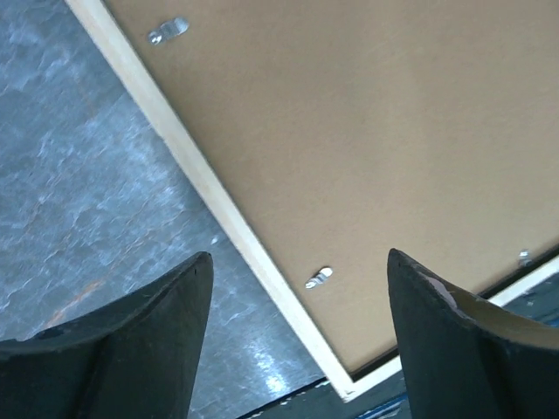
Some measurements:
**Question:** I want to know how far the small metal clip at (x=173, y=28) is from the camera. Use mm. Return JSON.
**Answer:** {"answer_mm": 213}

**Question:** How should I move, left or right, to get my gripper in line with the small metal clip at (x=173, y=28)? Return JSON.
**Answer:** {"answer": "left"}

